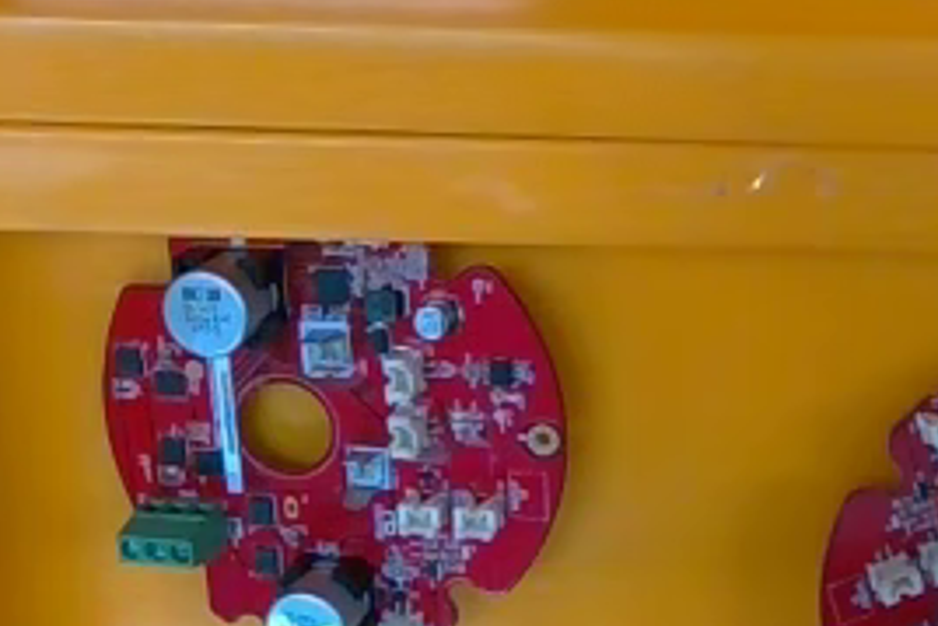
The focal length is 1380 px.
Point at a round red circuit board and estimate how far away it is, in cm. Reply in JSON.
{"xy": [439, 435], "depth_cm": 25.8}
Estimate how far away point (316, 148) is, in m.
0.19
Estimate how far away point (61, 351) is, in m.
0.27
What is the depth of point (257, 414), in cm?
26.5
